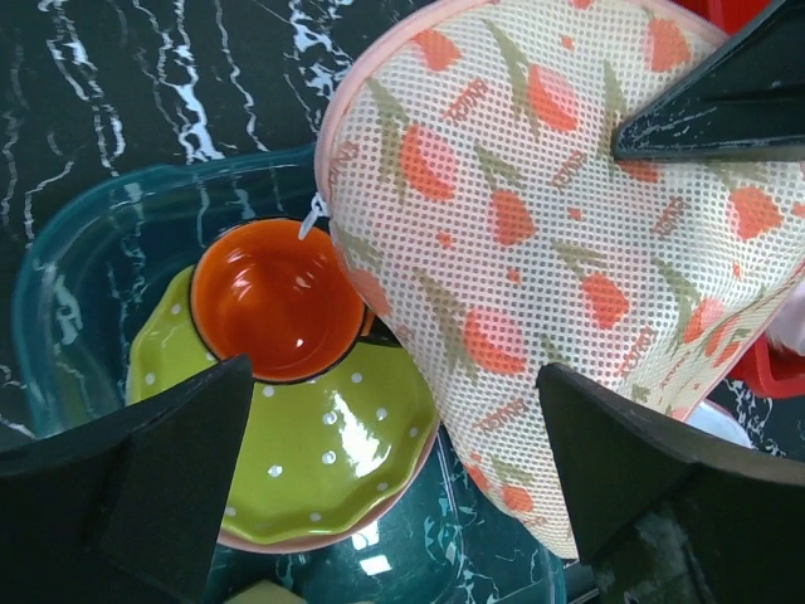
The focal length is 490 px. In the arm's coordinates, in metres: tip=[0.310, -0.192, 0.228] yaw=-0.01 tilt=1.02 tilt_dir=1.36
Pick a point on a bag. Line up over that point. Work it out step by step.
Bag: pixel (541, 214)
Spot straight below the gripper: (333, 367)
Offset right in the picture ≈ 0.064 m
Offset up in the picture ≈ 0.062 m
Picture right, in the arm's axes = (cos(yaw), sin(yaw)) = (cos(-0.01), sin(-0.01)) = (1.000, -0.010)
Picture up, in the arm's axes = (-sin(yaw), cos(yaw)) = (0.010, 1.000)
Move = offset right · picture right + offset up · picture up = 0.064 · (1.000, -0.010) + 0.062 · (0.010, 1.000) = (0.065, 0.061) m
Goal = tip + move = (0.310, -0.192) + (0.065, 0.061) = (0.375, -0.131) m
Distance to move = √(0.065² + 0.061²) = 0.089 m
Lined up before the move (within 0.02 m)? 0.089 ≥ 0.02, so no
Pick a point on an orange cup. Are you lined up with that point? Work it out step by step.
Orange cup: pixel (279, 296)
Spot straight below the gripper: (333, 367)
Offset right in the picture ≈ -0.023 m
Offset up in the picture ≈ 0.046 m
Picture right, in the arm's axes = (cos(yaw), sin(yaw)) = (cos(-0.01), sin(-0.01)) = (1.000, -0.010)
Picture up, in the arm's axes = (-sin(yaw), cos(yaw)) = (0.010, 1.000)
Move = offset right · picture right + offset up · picture up = -0.023 · (1.000, -0.010) + 0.046 · (0.010, 1.000) = (-0.023, 0.046) m
Goal = tip + move = (0.310, -0.192) + (-0.023, 0.046) = (0.287, -0.146) m
Distance to move = √((-0.023)² + 0.046²) = 0.051 m
Lined up (within 0.02 m)? 0.051 ≥ 0.02, so no
